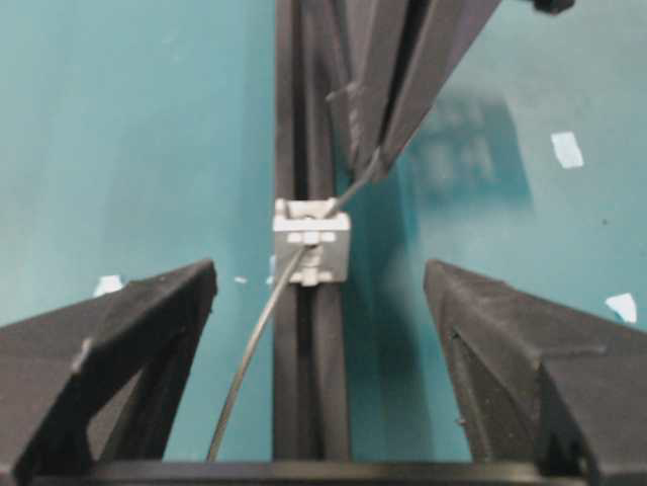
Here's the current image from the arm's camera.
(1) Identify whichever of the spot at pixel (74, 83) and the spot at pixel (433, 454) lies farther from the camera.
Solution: spot at pixel (74, 83)
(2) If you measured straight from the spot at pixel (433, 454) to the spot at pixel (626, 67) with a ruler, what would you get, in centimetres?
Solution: 20.1
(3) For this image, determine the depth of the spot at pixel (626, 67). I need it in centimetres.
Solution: 29.3
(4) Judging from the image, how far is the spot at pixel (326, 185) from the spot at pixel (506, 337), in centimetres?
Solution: 11.8
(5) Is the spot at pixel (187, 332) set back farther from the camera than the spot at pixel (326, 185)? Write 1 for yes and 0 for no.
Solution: 0
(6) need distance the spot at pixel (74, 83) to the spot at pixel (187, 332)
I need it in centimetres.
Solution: 18.3
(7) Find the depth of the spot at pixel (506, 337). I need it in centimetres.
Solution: 9.4
